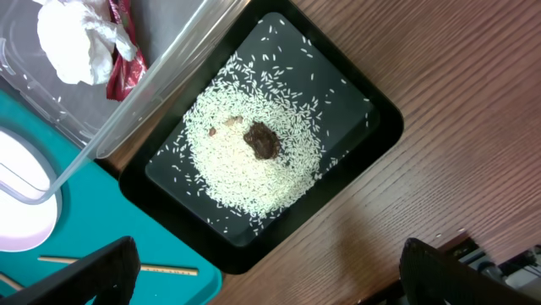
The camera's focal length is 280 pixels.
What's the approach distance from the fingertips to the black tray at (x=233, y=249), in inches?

I'd say 8.1 inches.

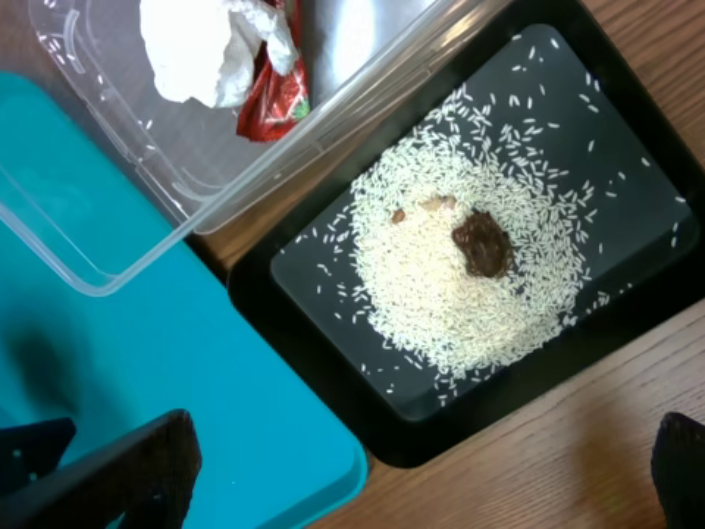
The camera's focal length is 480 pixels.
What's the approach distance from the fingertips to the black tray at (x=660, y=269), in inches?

I'd say 7.9 inches.

